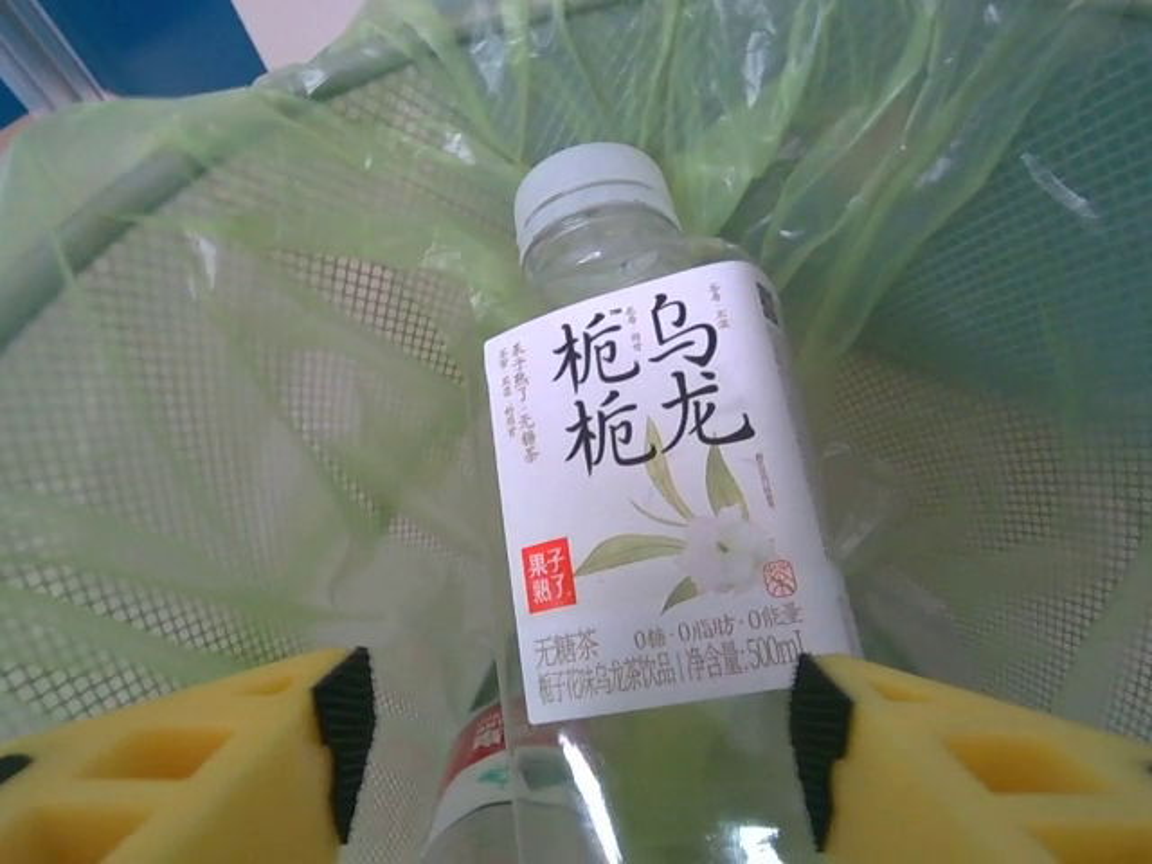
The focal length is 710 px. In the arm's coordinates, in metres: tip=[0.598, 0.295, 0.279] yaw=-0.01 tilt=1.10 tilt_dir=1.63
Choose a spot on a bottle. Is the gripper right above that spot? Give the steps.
Bottle: at (674, 575)
Going straight down, the gripper lands at: (607, 740)
Error right in the picture ≈ 0.013 m
Error up in the picture ≈ 0.025 m
Picture right, in the arm's axes = (cos(yaw), sin(yaw)) = (cos(-0.01), sin(-0.01)) = (1.000, -0.010)
Picture up, in the arm's axes = (-sin(yaw), cos(yaw)) = (0.010, 1.000)
Move = error right · picture right + error up · picture up = 0.013 · (1.000, -0.010) + 0.025 · (0.010, 1.000) = (0.013, 0.025) m
New position = tip + move = (0.598, 0.295) + (0.013, 0.025) = (0.611, 0.320) m
Length of the move = √(0.013² + 0.025²) = 0.028 m
Lined up (within 0.02 m)? 0.028 ≥ 0.02, so no
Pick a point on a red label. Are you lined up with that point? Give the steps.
Red label: at (549, 584)
Going straight down, the gripper lands at: (607, 740)
Error right in the picture ≈ -0.010 m
Error up in the picture ≈ 0.027 m
Picture right, in the arm's axes = (cos(yaw), sin(yaw)) = (cos(-0.01), sin(-0.01)) = (1.000, -0.010)
Picture up, in the arm's axes = (-sin(yaw), cos(yaw)) = (0.010, 1.000)
Move = error right · picture right + error up · picture up = -0.010 · (1.000, -0.010) + 0.027 · (0.010, 1.000) = (-0.010, 0.027) m
New position = tip + move = (0.598, 0.295) + (-0.010, 0.027) = (0.588, 0.322) m
Length of the move = √((-0.010)² + 0.027²) = 0.029 m
Lined up (within 0.02 m)? 0.029 ≥ 0.02, so no
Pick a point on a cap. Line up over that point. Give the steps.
Cap: at (589, 175)
Going straight down, the gripper lands at: (607, 740)
Error right in the picture ≈ 0.001 m
Error up in the picture ≈ 0.118 m
Picture right, in the arm's axes = (cos(yaw), sin(yaw)) = (cos(-0.01), sin(-0.01)) = (1.000, -0.010)
Picture up, in the arm's axes = (-sin(yaw), cos(yaw)) = (0.010, 1.000)
Move = error right · picture right + error up · picture up = 0.001 · (1.000, -0.010) + 0.118 · (0.010, 1.000) = (0.002, 0.118) m
New position = tip + move = (0.598, 0.295) + (0.002, 0.118) = (0.600, 0.413) m
Length of the move = √(0.002² + 0.118²) = 0.118 m
Already lined up (within 0.02 m)? 0.118 ≥ 0.02, so no
